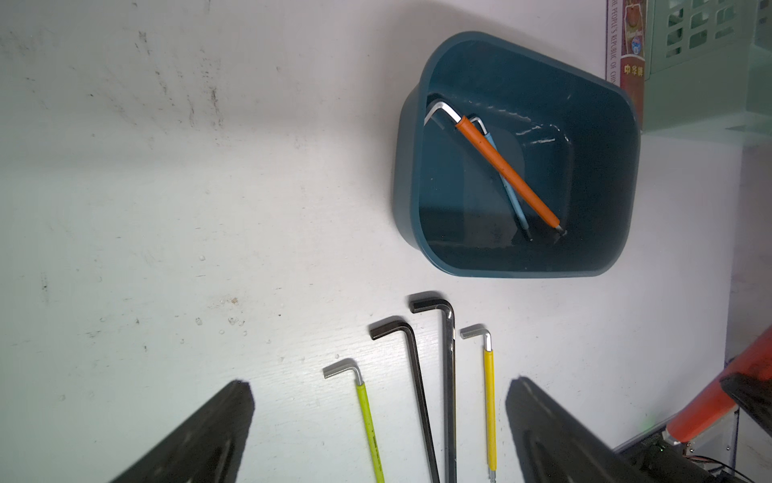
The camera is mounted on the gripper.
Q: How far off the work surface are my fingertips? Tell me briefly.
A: The tips are 14.9cm up.
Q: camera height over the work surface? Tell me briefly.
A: The camera is at 23.3cm.
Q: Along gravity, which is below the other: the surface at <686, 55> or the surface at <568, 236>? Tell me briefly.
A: It's the surface at <568, 236>.
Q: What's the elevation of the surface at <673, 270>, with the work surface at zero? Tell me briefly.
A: Its height is 0.0cm.
